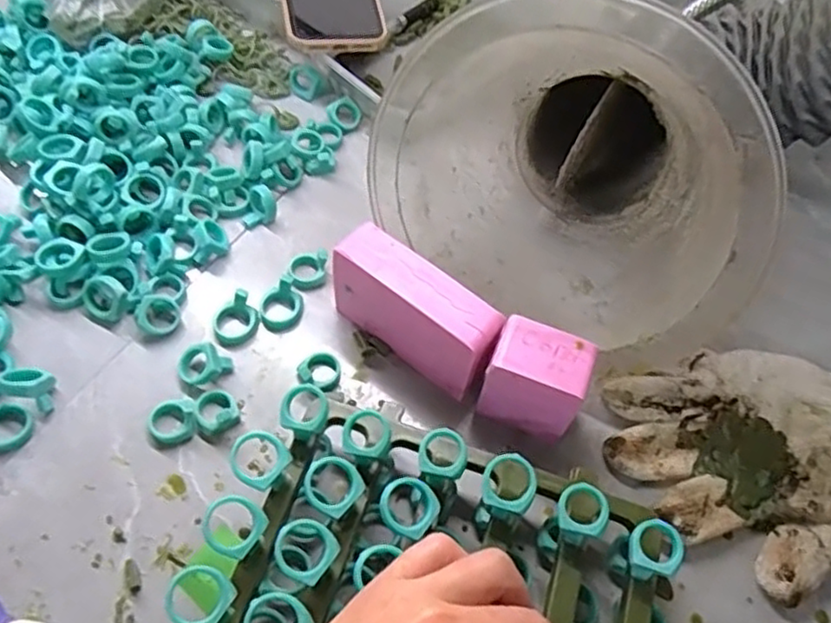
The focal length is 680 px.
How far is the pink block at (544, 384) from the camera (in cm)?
39.5
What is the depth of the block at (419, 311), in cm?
41.8
